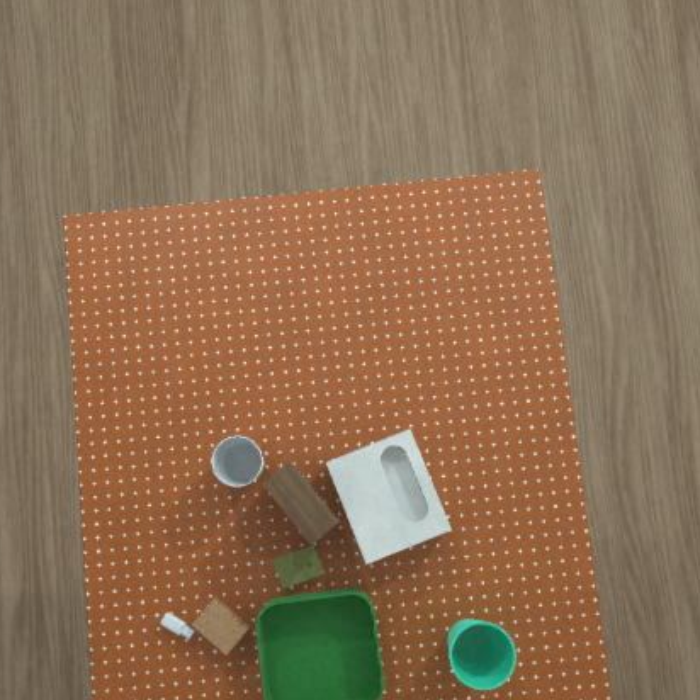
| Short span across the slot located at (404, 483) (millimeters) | 37 |
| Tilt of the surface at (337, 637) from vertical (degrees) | 90 |
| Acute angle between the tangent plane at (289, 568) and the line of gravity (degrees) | 88 |
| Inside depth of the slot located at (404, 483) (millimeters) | 17 |
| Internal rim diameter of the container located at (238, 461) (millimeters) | 65 |
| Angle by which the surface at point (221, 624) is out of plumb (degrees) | 89 |
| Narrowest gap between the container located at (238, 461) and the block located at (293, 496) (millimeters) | 13 |
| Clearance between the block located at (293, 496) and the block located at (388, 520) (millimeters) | 12 |
